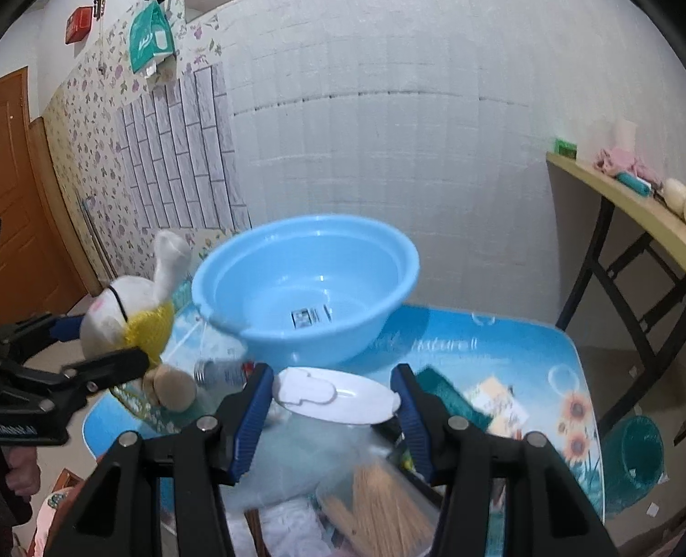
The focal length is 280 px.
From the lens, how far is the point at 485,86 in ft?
1.611

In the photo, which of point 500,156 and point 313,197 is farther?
point 313,197

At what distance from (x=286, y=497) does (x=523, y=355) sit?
29.6cm

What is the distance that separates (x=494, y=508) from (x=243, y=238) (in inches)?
16.75

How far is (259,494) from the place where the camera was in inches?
6.67

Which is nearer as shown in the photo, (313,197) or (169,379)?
(169,379)

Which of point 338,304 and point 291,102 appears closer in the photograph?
point 338,304

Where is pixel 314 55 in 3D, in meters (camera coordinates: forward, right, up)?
(0.550, -0.065, 0.575)

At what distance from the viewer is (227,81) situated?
2.053 feet

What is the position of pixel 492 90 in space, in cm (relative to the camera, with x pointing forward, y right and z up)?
(49.1, 36.0, 45.8)

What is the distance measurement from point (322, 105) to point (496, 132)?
0.444 m

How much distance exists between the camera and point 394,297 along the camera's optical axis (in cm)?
23.2

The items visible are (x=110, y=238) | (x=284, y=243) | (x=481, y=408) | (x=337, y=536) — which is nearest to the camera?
(x=337, y=536)

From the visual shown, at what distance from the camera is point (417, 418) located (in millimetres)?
80

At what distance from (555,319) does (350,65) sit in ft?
3.291

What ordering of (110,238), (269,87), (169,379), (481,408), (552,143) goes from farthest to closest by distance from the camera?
(110,238) → (269,87) → (552,143) → (169,379) → (481,408)

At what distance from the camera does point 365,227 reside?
0.382 meters

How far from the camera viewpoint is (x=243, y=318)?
33.9cm

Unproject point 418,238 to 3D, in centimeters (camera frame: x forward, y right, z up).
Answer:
(77.9, 21.5, 11.6)

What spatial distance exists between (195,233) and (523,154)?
1.145 meters

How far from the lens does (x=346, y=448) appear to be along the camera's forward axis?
0.210 meters

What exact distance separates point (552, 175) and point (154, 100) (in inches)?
50.49

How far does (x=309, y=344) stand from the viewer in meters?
0.240
